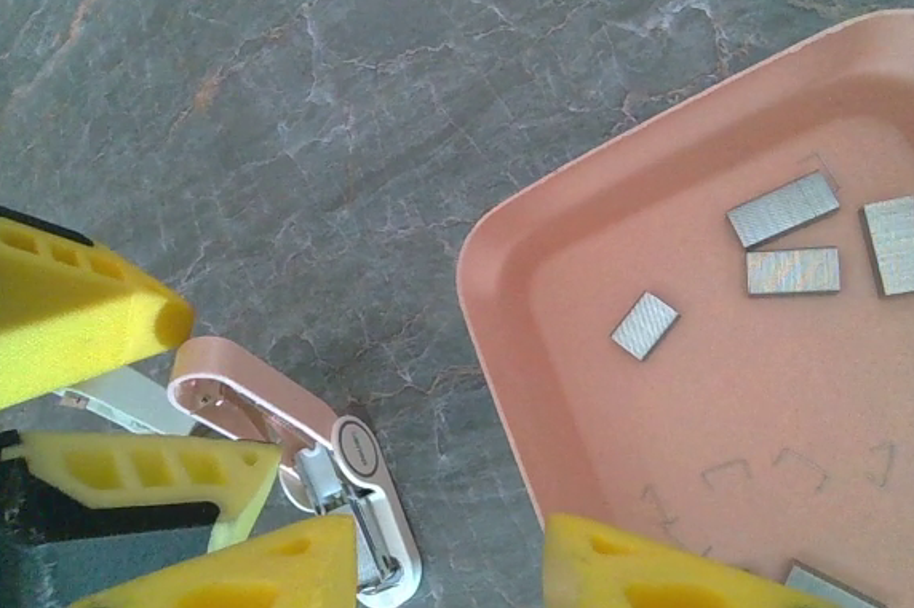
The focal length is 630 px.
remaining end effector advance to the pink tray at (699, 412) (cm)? around 8.4 centimeters
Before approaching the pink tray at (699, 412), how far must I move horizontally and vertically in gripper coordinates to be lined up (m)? 0.074 meters right / 0.036 meters down
